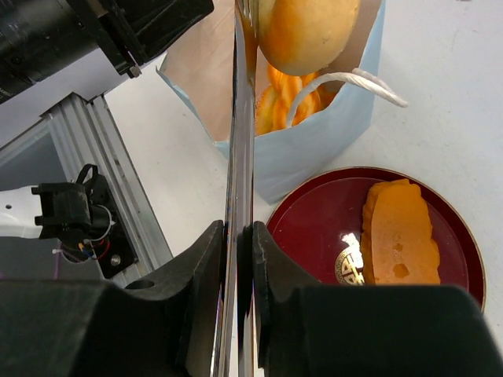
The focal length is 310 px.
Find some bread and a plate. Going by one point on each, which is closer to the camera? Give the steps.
Bread: pixel (302, 33), depth ≈ 14.7 cm
Plate: pixel (315, 225), depth ≈ 48.2 cm
Comparison: 14.7 < 48.2
Answer: bread
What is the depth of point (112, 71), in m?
0.673
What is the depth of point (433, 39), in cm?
50.5
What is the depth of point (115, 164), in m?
0.625
